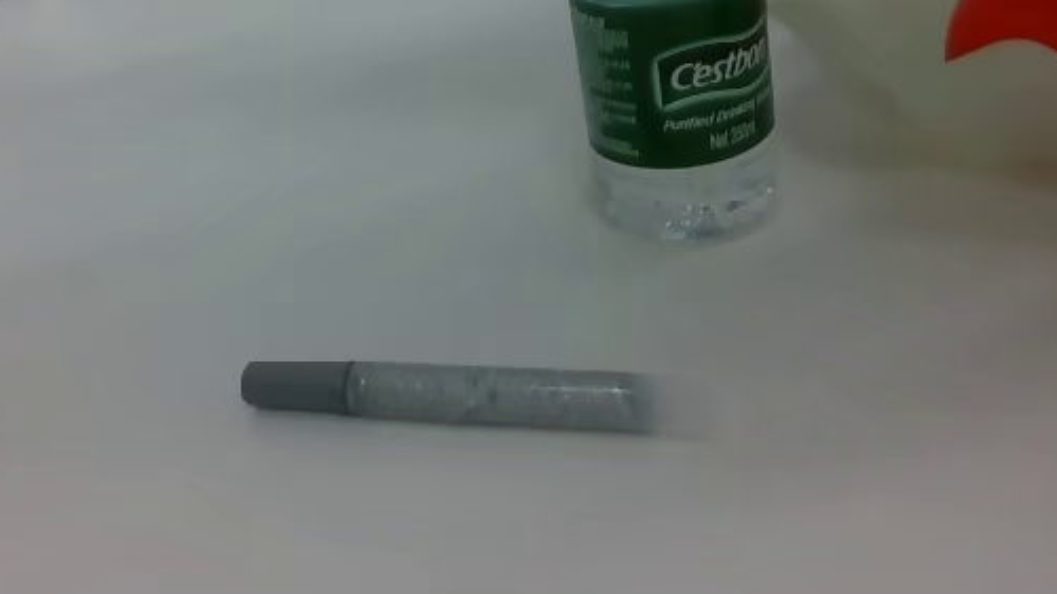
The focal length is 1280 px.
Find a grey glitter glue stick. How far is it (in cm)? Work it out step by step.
Position in the image: (459, 396)
Endpoints: (241, 381), (653, 405)
Apparent size = sqrt((653 - 241)**2 + (405 - 381)**2) = 413 px
Real size ~ 12.0 cm
Depth = focal length * real size / apparent size = 1280 * 12.0 / 413 = 37.2 cm
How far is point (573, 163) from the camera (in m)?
0.48
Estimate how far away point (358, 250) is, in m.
0.45
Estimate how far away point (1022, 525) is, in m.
0.29
